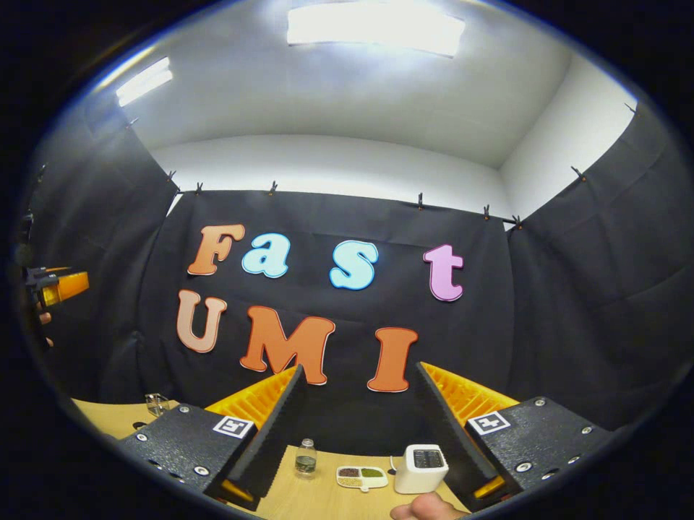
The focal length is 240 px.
<question>depth of the spot at pixel [511, 206]
I need it in m. Digits only.</question>
<answer>1.87</answer>
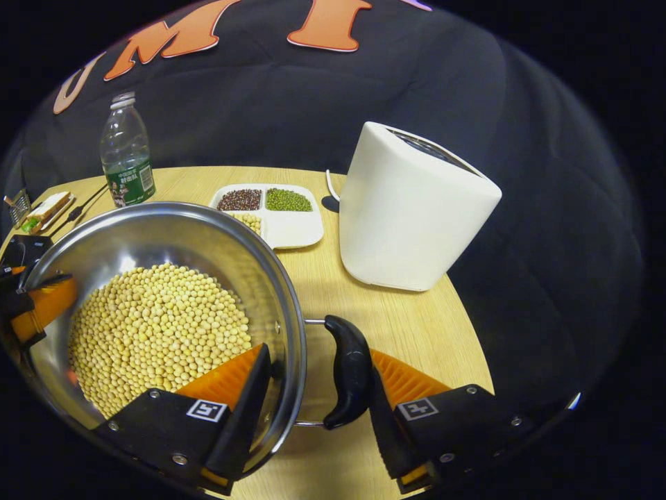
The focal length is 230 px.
<question>depth of the spot at pixel [307, 407]
I need it in m. Digits only.</question>
<answer>0.13</answer>
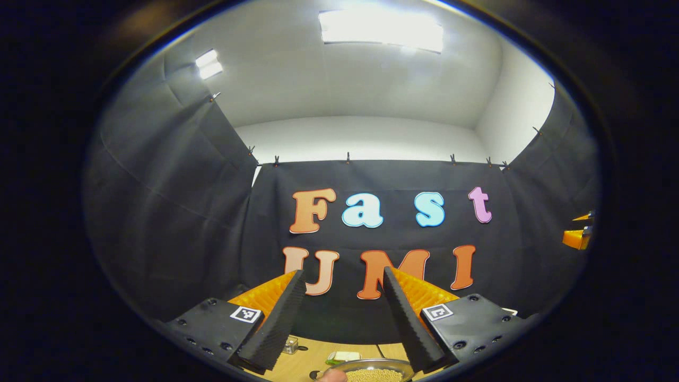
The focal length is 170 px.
<question>depth of the spot at pixel [388, 142]
I need it in m. Digits only.</question>
<answer>1.83</answer>
